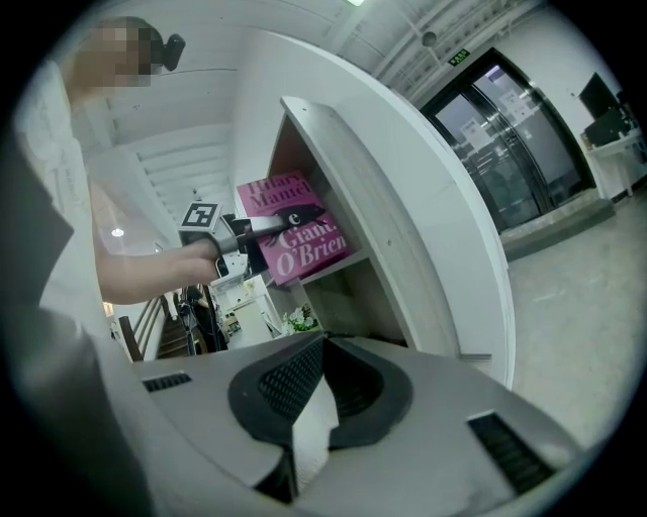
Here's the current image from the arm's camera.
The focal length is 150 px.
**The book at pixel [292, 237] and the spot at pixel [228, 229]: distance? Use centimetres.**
11.8

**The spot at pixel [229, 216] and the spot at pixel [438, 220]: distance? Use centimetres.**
34.9

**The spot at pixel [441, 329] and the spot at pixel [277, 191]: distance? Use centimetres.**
41.4

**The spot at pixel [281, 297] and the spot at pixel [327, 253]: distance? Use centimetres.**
74.7

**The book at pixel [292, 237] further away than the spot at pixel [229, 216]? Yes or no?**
yes

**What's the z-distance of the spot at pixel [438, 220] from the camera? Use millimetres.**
207

